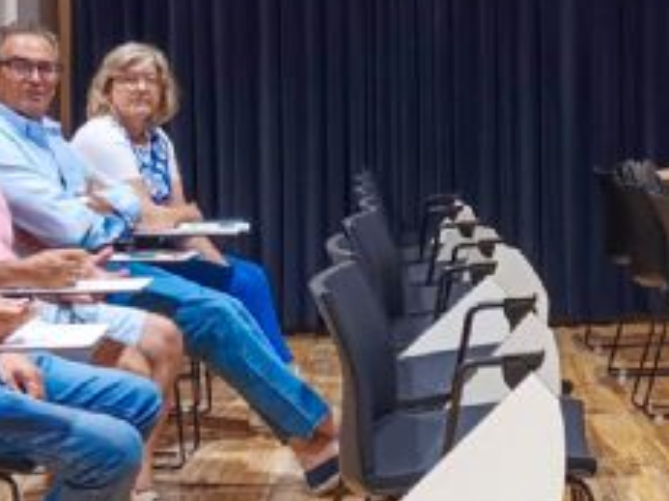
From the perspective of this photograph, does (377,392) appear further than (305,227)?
No

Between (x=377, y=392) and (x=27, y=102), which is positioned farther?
(x=27, y=102)

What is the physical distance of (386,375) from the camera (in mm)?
2919

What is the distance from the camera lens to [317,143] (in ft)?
23.3

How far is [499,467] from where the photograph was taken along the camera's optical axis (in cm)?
225

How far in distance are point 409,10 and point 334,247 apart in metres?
4.11

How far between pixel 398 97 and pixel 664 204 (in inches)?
101

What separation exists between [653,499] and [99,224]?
1596 millimetres

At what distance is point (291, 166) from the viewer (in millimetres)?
7124

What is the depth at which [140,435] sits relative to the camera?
2.98 meters

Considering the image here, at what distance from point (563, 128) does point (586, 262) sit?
652mm

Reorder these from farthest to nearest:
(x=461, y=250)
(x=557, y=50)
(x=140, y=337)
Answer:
(x=557, y=50)
(x=461, y=250)
(x=140, y=337)

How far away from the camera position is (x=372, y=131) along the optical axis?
711cm

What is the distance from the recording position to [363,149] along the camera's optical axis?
7.12 metres

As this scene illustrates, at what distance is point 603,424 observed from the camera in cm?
488

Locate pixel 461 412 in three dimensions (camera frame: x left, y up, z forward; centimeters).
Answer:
(-24, -31, 287)

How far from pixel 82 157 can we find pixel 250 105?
2670 millimetres

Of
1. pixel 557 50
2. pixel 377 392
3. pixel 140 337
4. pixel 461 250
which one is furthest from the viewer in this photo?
pixel 557 50

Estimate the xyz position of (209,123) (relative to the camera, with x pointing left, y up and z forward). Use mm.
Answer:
(573, 600, 7129)

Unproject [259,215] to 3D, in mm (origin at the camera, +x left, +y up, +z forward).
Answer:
(345, 166, 7141)

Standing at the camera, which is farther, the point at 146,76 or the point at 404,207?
the point at 404,207

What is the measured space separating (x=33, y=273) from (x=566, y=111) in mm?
4324

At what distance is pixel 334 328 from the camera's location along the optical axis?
236cm
